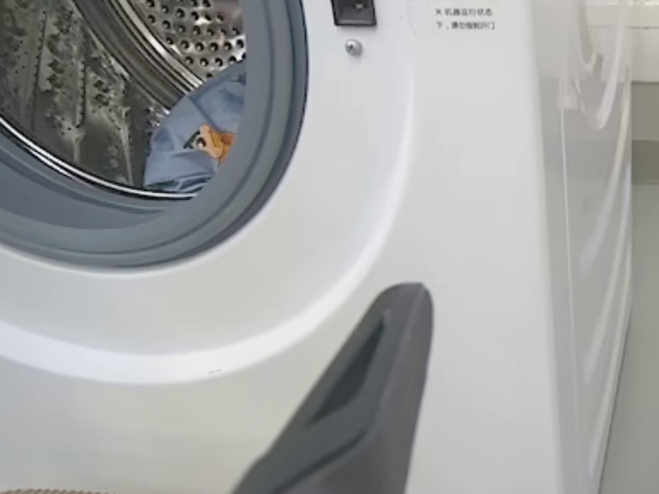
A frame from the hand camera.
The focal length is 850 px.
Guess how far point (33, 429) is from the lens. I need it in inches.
Roughly 25.5 inches
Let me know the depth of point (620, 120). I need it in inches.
Roughly 25.4 inches
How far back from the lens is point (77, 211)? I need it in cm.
Roughly 58.5 centimetres
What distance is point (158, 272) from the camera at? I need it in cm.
Roughly 55.4 centimetres
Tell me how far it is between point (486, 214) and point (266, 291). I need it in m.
Roughly 0.160 metres
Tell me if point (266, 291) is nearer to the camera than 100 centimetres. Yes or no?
Yes
